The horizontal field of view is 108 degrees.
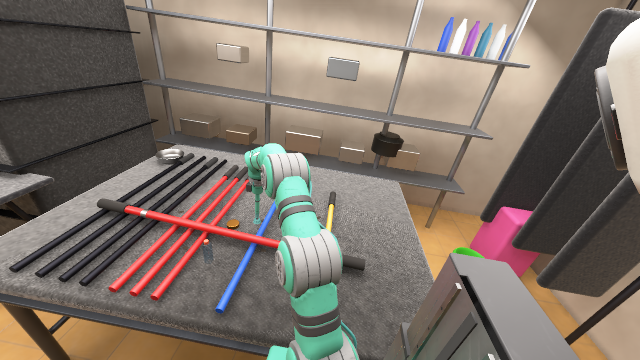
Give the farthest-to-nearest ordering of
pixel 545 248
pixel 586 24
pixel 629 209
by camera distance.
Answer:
pixel 586 24, pixel 545 248, pixel 629 209

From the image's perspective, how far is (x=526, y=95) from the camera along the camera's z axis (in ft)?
7.038

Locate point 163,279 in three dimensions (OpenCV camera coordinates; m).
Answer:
(-0.544, 0.346, 0.814)

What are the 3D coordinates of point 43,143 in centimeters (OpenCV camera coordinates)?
(-162.7, -21.5, 137.7)

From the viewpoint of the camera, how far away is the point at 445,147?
2.457 meters

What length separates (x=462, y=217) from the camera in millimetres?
2725

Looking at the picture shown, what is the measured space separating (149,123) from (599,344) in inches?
149.08

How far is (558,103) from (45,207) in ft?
10.949

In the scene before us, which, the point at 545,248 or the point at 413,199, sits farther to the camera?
the point at 413,199

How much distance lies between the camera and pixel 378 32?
2.049m

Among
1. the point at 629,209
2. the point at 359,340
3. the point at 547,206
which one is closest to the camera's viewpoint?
the point at 359,340

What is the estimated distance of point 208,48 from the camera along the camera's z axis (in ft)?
7.446

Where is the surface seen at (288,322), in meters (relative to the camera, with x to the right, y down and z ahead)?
(-0.100, 0.453, 0.744)

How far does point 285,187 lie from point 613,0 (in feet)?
9.785

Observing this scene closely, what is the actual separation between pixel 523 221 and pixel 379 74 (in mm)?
1693

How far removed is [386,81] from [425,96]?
40.5 cm

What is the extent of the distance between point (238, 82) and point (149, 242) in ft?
6.279

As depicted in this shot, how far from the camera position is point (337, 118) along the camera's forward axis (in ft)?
8.020

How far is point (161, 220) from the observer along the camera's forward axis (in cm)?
100.4

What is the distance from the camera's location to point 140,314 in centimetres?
71.4

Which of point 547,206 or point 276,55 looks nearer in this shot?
point 547,206

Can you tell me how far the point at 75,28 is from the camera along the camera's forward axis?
4.715 feet

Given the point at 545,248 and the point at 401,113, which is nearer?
the point at 545,248
